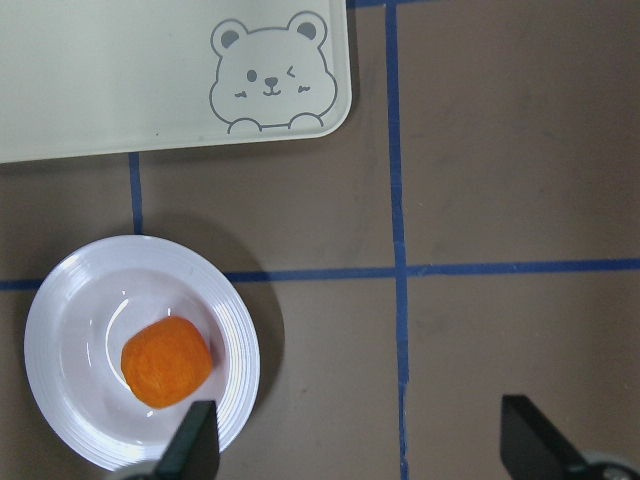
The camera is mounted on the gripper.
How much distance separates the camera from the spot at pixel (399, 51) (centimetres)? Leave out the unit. 40.7
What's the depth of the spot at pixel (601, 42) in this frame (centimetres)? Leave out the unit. 39.0
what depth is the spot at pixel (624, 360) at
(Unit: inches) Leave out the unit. 16.2
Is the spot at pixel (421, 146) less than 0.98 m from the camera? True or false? True
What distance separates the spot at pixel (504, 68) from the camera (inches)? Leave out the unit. 15.7
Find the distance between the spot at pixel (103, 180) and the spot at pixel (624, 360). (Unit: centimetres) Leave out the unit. 50.6
